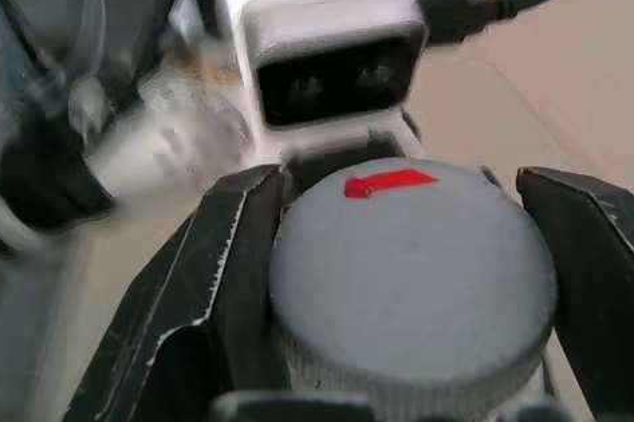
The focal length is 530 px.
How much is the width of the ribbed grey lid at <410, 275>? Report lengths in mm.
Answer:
45 mm.
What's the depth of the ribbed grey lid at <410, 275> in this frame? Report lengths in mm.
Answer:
82 mm.
